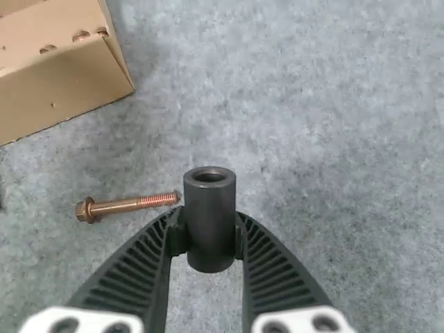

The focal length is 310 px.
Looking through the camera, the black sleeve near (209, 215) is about 0.115 metres away.
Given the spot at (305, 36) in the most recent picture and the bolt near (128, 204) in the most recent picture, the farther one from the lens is the spot at (305, 36) in the most recent picture.
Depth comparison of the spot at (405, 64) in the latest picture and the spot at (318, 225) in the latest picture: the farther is the spot at (405, 64) in the latest picture.
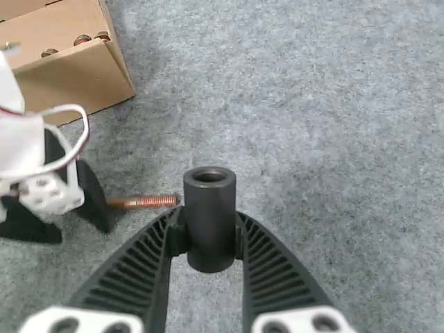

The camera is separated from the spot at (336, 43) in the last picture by 0.301 metres.
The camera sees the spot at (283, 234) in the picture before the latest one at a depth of 0.226 metres.
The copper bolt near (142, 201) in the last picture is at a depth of 0.239 metres.
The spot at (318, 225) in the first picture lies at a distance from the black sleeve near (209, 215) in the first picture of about 0.135 metres.
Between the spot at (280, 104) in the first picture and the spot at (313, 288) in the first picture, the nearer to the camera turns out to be the spot at (313, 288) in the first picture.
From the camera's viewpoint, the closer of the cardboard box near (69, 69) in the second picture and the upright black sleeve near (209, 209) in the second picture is the upright black sleeve.
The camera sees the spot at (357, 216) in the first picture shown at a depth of 0.226 metres.
